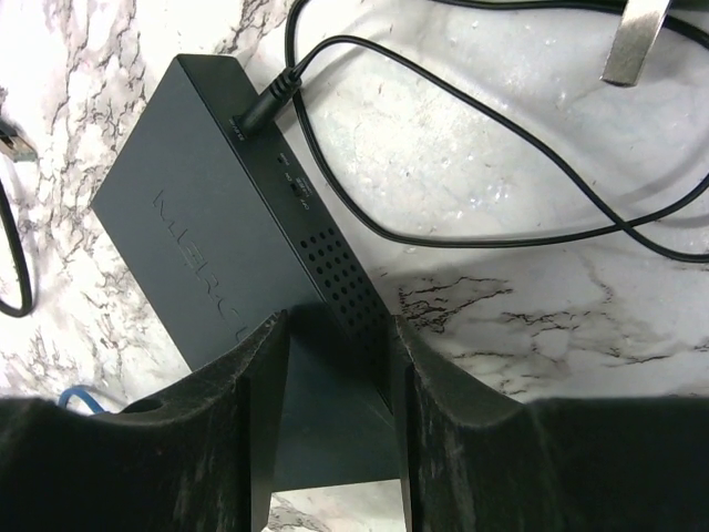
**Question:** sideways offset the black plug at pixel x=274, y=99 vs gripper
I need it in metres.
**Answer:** Left by 0.020 m

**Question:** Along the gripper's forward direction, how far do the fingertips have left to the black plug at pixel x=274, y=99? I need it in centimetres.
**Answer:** 4.7 cm

